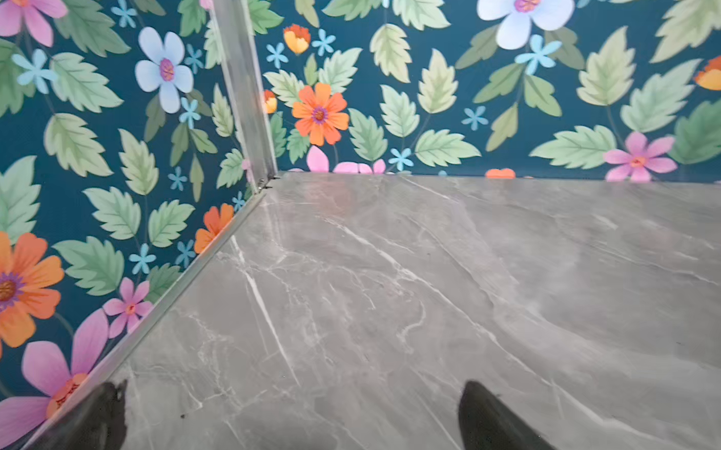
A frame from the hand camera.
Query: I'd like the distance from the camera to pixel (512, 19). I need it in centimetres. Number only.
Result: 39.2
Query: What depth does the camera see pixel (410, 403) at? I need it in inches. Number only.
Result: 9.1
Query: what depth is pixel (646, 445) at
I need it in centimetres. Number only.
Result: 21.8
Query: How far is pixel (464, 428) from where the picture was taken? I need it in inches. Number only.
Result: 4.0
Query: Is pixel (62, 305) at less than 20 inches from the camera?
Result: Yes.
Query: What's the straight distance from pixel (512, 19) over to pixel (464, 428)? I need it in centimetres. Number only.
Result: 40.9
